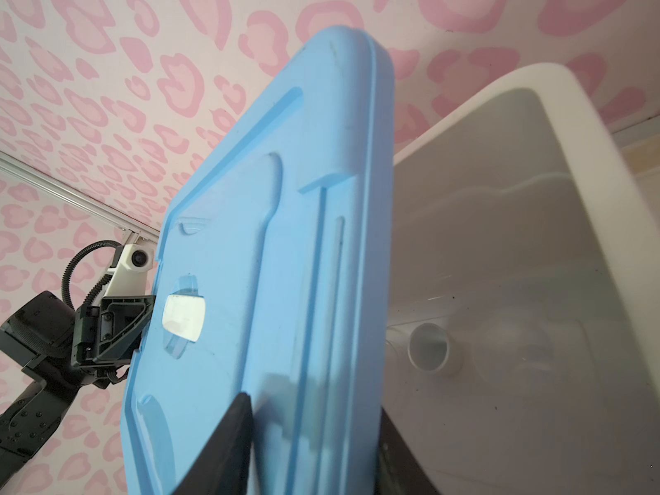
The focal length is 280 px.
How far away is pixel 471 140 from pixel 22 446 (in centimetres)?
54.9

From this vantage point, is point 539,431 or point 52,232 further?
point 52,232

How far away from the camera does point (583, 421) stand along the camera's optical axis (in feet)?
0.69

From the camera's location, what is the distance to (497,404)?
25.3cm

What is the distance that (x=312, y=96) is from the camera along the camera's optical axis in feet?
0.33

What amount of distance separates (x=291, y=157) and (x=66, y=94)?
58.7 cm

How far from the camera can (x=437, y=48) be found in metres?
0.27

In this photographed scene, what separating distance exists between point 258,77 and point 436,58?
7.88 inches

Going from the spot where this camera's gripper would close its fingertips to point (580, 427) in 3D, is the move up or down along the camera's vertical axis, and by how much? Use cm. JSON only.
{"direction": "down", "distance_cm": 6.6}

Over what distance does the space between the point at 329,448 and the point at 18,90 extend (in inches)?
30.07

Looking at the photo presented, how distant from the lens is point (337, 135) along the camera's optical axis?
87mm

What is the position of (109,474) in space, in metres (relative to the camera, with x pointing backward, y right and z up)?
(-0.673, -0.587, -0.564)

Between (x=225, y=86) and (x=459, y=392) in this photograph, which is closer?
(x=459, y=392)

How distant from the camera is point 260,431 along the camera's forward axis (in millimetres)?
85

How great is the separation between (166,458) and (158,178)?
22.86 inches

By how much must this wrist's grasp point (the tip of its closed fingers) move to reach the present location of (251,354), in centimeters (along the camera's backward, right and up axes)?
(-1.5, -2.1, 1.0)

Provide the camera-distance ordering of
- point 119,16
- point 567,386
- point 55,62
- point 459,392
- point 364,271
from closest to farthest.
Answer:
point 364,271 → point 567,386 → point 459,392 → point 119,16 → point 55,62

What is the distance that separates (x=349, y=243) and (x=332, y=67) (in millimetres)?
58

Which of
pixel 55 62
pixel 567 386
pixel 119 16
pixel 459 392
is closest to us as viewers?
pixel 567 386

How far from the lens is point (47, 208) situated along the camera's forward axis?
2.268ft

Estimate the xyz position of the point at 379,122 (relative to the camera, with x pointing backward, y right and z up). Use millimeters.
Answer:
(-89, 15, 37)

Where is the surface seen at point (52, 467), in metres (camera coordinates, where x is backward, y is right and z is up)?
(-0.612, -0.686, -0.510)

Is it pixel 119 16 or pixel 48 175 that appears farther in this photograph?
pixel 48 175

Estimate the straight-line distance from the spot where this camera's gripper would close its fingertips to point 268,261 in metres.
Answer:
0.05

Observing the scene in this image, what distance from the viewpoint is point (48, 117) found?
19.58 inches

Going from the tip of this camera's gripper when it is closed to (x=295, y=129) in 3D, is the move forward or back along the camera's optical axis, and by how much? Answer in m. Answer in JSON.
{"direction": "forward", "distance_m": 0.026}

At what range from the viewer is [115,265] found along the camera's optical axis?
33.6 cm
